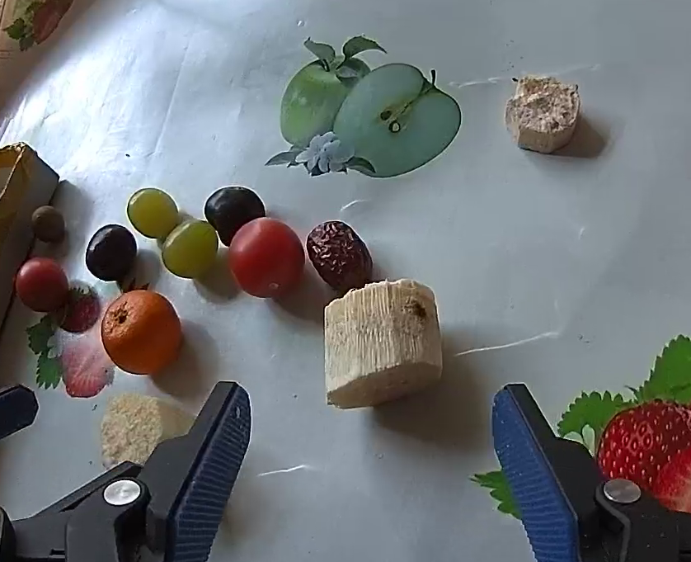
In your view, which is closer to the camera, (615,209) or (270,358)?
(615,209)

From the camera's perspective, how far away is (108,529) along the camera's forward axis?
2.65 inches

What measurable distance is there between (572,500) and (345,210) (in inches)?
6.14

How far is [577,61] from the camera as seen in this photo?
192 millimetres

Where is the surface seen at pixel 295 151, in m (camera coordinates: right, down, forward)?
(-0.024, -0.060, 0.231)

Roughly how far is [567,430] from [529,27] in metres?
0.180

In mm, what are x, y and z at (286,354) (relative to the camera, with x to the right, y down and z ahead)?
(-22, 28, 189)

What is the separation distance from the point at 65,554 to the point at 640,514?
94 millimetres

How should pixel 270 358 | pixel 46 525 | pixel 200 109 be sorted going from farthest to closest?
pixel 200 109
pixel 270 358
pixel 46 525

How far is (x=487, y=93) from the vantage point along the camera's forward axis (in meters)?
0.203

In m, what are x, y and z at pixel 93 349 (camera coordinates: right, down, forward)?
(-0.125, 0.035, 0.228)

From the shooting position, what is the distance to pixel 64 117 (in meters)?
0.327

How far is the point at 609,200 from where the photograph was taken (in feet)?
0.540

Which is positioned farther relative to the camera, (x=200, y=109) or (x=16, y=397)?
(x=200, y=109)

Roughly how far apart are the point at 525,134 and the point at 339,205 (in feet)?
0.269

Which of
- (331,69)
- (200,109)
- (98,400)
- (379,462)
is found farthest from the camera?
(200,109)

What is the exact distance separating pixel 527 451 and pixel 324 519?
3.36 inches

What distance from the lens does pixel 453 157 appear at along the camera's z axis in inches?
7.84

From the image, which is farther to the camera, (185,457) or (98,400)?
(98,400)

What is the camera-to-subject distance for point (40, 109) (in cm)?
34.9

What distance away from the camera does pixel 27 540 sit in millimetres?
66

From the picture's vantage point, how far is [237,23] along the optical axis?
0.276m

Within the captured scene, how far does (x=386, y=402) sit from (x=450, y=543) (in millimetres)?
52
